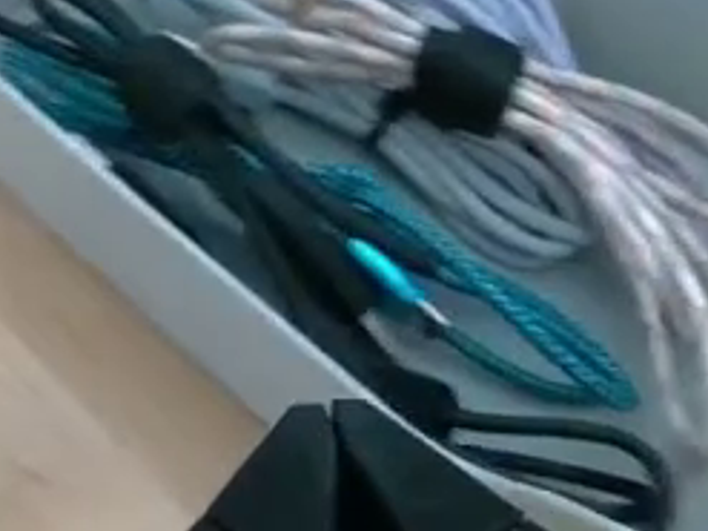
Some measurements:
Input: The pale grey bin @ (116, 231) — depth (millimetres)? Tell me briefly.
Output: The distance between the lens and the pale grey bin @ (116, 231) is 167 mm.
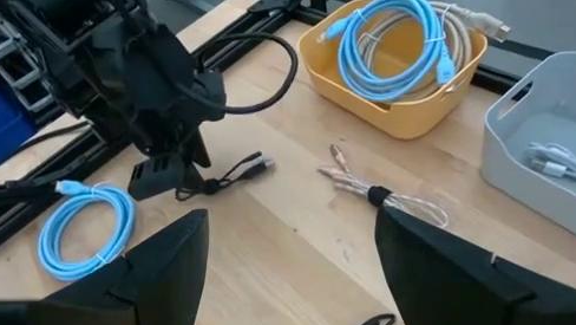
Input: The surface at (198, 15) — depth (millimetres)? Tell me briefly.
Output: The distance between the lens and the surface at (198, 15) is 2447 mm.
